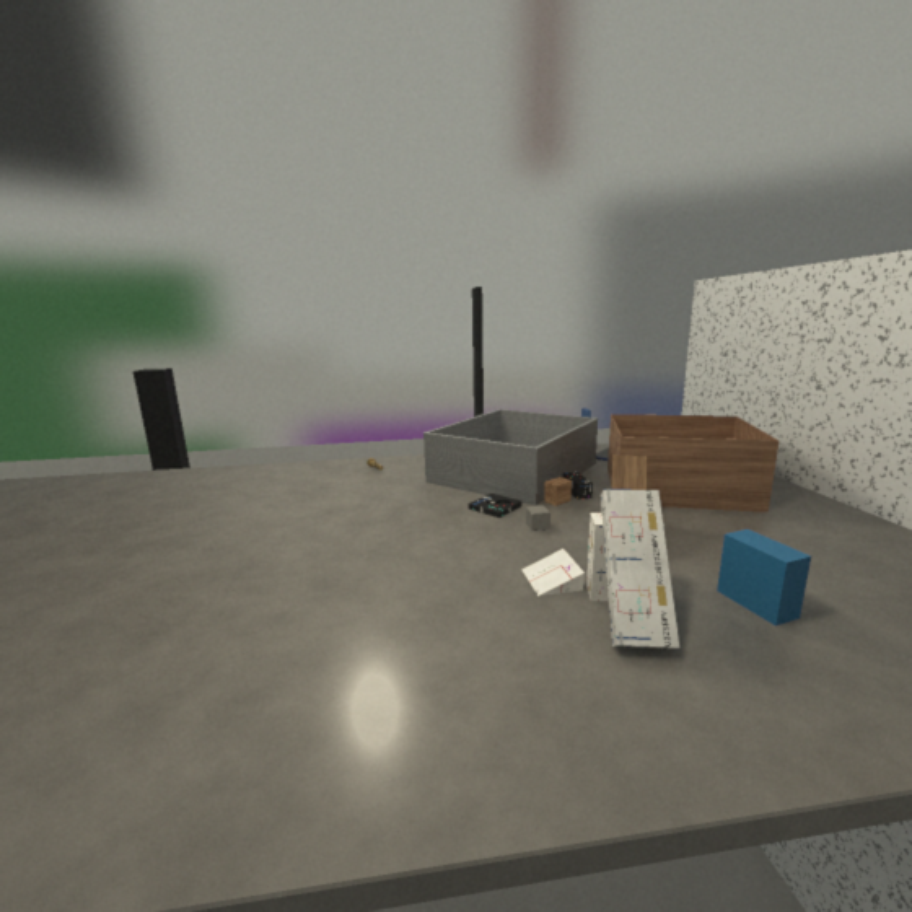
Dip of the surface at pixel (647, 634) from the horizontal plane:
50 deg
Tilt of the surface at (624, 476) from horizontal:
33 deg
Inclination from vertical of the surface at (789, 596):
1 deg
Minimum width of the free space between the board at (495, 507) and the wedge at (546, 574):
7 in
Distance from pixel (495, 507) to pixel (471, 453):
6 in
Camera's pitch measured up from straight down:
75 deg
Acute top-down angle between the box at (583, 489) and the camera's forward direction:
9 deg
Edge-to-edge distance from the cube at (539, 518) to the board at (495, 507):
2 in
